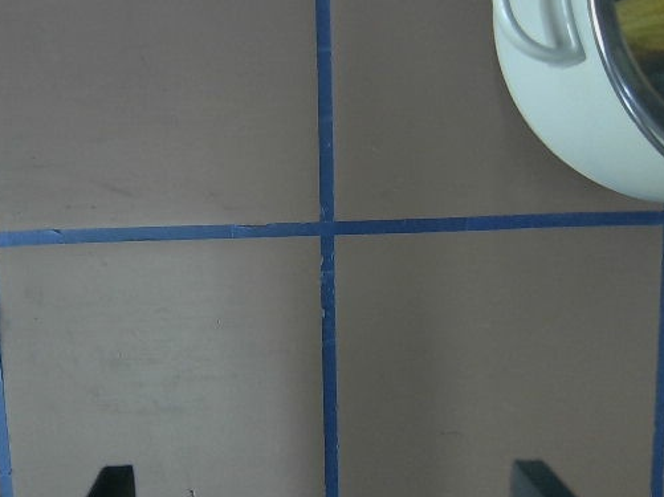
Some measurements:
For the arm to point straight at the corn, its up/down shift in the gripper's own frame is 16.9cm up.
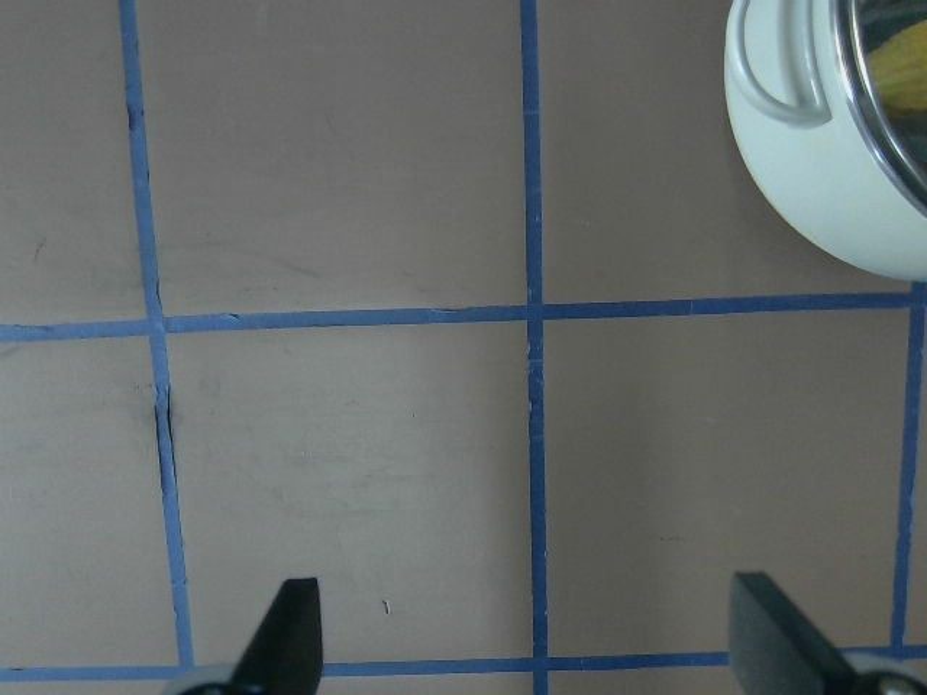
For the arm to point straight at the corn, its up/down shift in the gripper's own frame is 17.7cm up.
